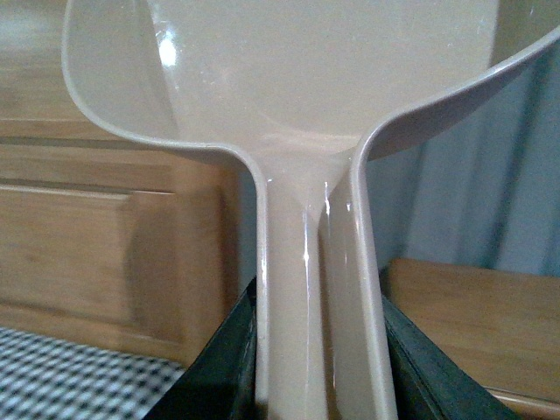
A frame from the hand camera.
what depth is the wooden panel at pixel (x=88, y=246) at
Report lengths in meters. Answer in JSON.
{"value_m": 0.475}
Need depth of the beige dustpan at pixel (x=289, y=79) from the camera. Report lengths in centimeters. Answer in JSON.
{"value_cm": 18.8}
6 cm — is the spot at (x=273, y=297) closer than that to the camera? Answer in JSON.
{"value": false}
